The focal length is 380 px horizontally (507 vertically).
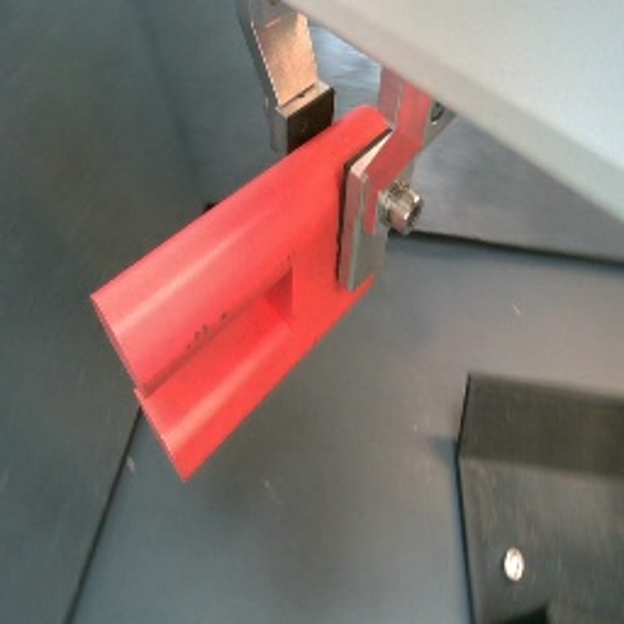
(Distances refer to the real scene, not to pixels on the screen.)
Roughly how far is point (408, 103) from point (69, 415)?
0.211 m

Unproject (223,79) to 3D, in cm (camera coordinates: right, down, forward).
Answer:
(-7.0, -15.0, 32.3)

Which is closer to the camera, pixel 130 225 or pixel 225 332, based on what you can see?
pixel 225 332

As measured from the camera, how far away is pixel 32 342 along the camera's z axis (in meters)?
0.206

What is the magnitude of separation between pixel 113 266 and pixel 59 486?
0.348 ft

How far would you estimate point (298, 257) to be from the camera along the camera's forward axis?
0.131 meters

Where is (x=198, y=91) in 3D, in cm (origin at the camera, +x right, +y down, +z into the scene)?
(-9.1, -14.4, 32.6)

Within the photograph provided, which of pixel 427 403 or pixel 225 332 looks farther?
pixel 427 403

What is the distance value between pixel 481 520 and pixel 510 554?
0.062 ft

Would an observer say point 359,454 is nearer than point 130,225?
Yes

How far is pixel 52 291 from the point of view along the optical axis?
0.720 ft

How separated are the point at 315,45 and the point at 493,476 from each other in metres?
0.278

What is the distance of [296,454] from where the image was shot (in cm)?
24.2

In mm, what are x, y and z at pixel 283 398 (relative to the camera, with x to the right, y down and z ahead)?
(-14, 43, 260)

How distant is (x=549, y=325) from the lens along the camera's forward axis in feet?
0.967

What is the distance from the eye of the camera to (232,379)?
140 mm

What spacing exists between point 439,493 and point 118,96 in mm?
310

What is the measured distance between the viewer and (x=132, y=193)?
27.8 centimetres

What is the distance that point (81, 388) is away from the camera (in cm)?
22.0

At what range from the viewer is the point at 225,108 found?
32.6cm

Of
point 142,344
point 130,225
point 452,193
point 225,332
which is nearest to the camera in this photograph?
point 142,344

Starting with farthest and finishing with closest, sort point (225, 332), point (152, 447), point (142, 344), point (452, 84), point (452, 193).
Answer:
point (452, 193) → point (152, 447) → point (225, 332) → point (142, 344) → point (452, 84)

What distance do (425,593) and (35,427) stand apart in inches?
8.62
